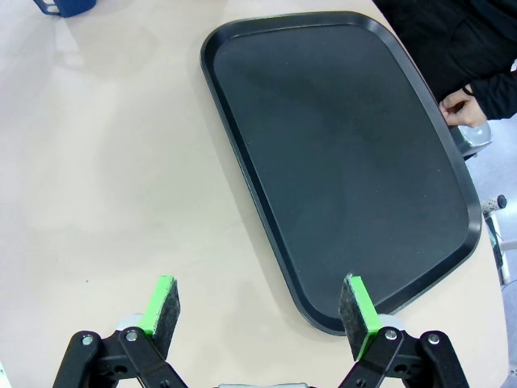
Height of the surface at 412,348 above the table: 16.8 cm.
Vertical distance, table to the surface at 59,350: 0.0 cm.
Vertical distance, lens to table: 25.0 cm.
